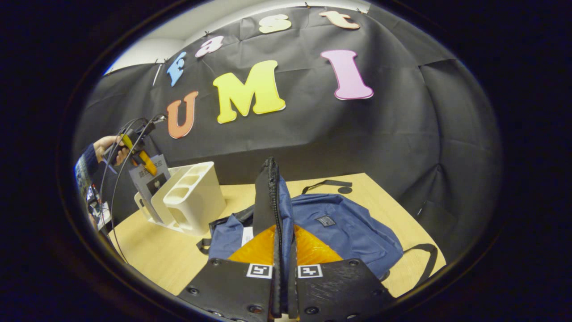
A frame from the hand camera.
What's the camera depth reading for the schoolbag at pixel [344, 228]?
(A) 296 mm
(B) 157 mm
A
Determine the distance from pixel [286, 156] to the schoolbag at pixel [344, 228].
(A) 138 mm
(B) 795 mm
(C) 248 mm
(D) 444 mm
D
what is distance between pixel [393, 152] and pixel [335, 170]
(A) 213 mm
(B) 311 mm
B
What's the range from the camera to pixel [403, 118]?
(A) 299 mm
(B) 468 mm
B
quick q: pixel [286, 156] farther from cam than pixel [206, 209]?
(A) Yes
(B) No
A
